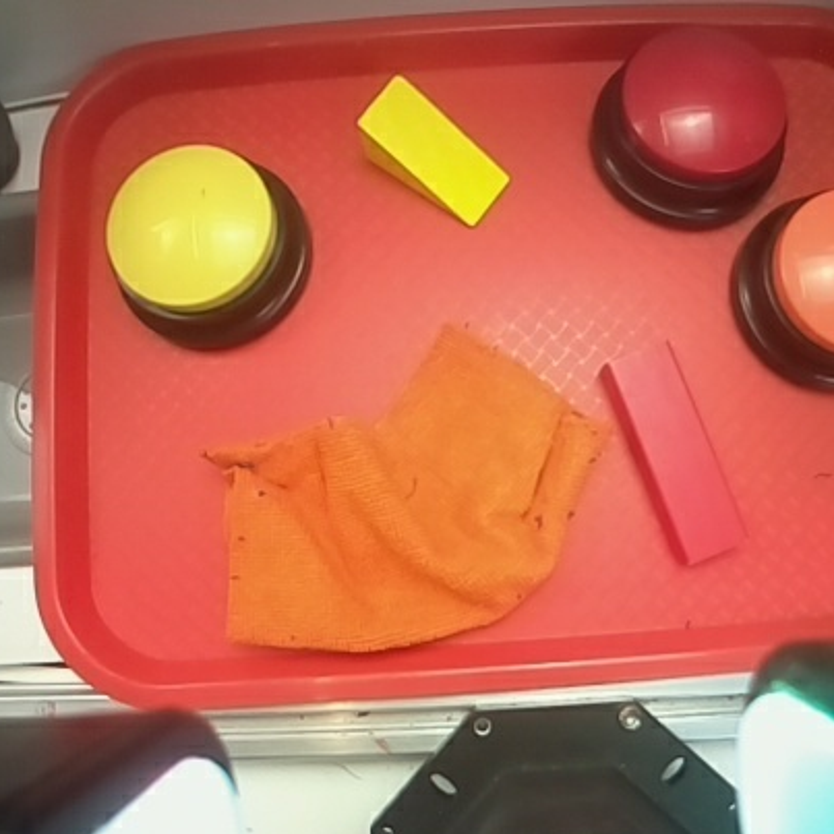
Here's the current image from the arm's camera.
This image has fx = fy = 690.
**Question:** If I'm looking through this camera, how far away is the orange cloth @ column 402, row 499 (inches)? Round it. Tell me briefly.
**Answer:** The depth of the orange cloth @ column 402, row 499 is 11 inches.

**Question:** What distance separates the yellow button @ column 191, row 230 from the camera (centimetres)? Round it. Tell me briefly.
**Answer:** The yellow button @ column 191, row 230 has a depth from the camera of 27 centimetres.

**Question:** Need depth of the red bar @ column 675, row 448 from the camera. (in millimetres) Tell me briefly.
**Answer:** The red bar @ column 675, row 448 sits 291 millimetres from the camera.

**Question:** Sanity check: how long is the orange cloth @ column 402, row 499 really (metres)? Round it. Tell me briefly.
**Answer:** End to end, the orange cloth @ column 402, row 499 spans about 0.17 metres.

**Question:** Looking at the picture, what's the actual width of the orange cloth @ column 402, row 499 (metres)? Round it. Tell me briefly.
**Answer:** The orange cloth @ column 402, row 499 measures 0.10 metres across.

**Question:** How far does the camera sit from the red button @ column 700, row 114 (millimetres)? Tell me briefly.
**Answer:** In this image, the depth of the red button @ column 700, row 114 is roughly 279 millimetres.

